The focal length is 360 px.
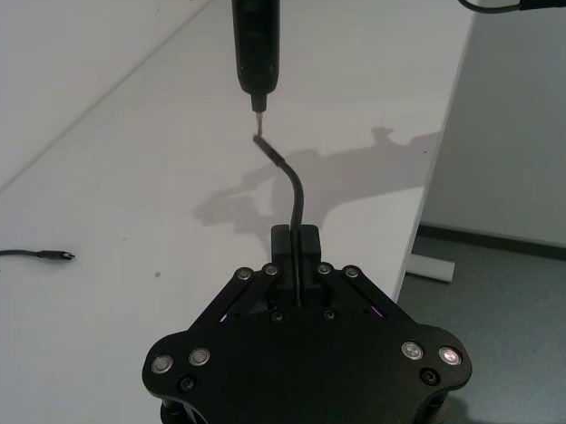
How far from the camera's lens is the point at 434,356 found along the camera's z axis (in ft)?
0.341

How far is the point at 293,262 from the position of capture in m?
0.158

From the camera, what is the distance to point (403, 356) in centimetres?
10.4

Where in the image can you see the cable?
(298, 198)

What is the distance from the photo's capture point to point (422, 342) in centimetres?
10.8
